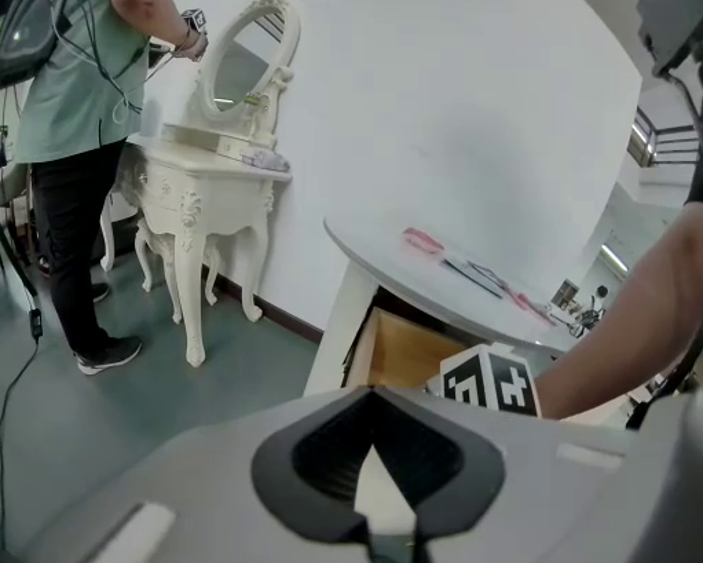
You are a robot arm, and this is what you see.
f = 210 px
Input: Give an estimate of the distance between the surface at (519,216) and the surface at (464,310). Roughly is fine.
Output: 27 inches
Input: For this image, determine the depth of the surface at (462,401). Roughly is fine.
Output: 6 inches
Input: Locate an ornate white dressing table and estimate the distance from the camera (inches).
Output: (215,171), 20 inches
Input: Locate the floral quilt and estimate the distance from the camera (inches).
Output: I can't find the floral quilt in this picture.
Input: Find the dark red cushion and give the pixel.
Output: I can't answer that: there isn't a dark red cushion in the photo.
